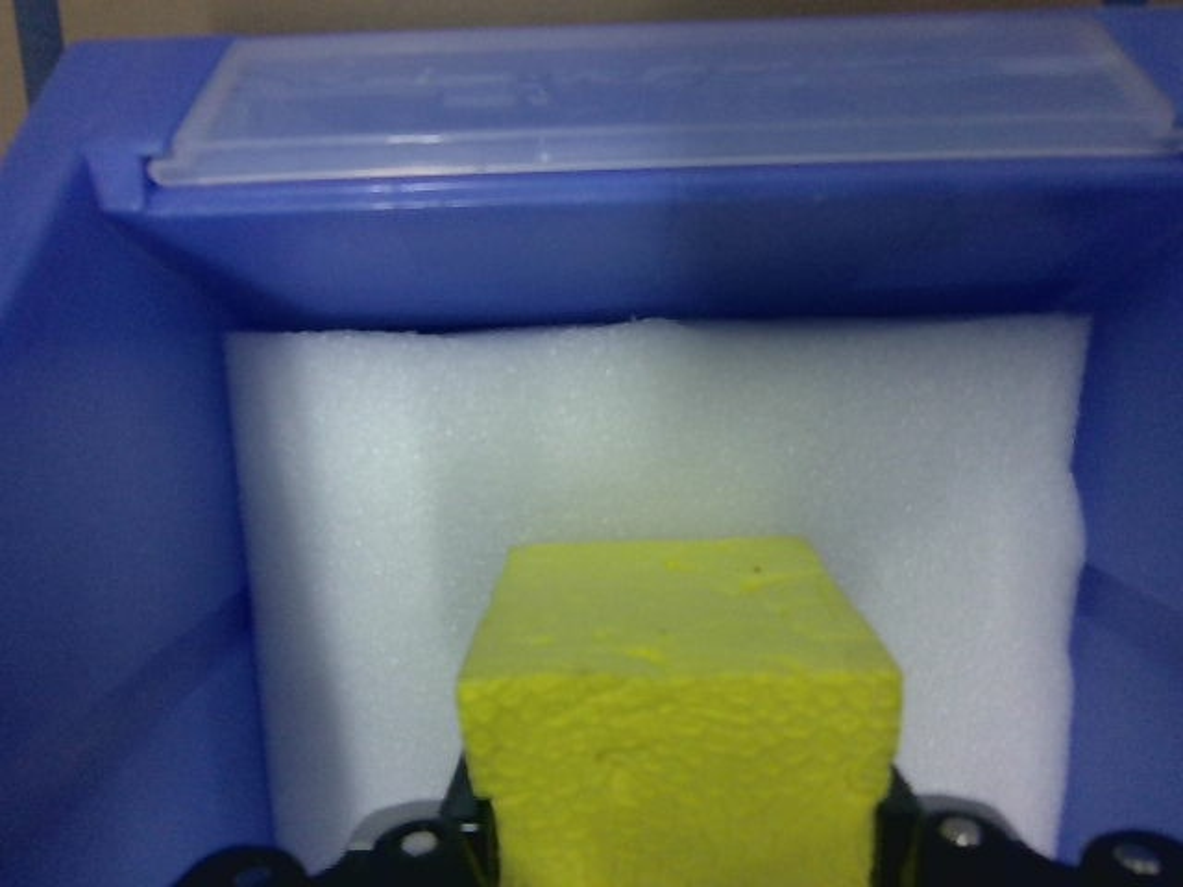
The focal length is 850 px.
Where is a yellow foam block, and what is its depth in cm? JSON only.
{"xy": [679, 712], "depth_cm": 11.2}
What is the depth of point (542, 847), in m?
0.12
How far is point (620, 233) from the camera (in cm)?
14.1
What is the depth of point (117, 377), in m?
0.14
